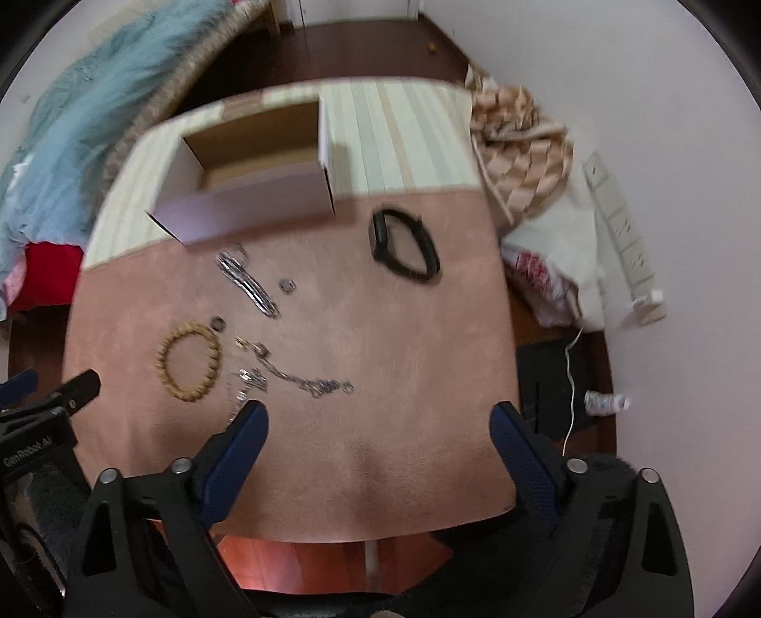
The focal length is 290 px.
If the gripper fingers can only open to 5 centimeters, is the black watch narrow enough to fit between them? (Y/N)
N.
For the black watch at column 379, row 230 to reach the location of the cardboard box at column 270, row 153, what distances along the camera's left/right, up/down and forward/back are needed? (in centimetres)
Left by 13.1 centimeters / up by 12.5 centimeters / forward by 4.9 centimeters.
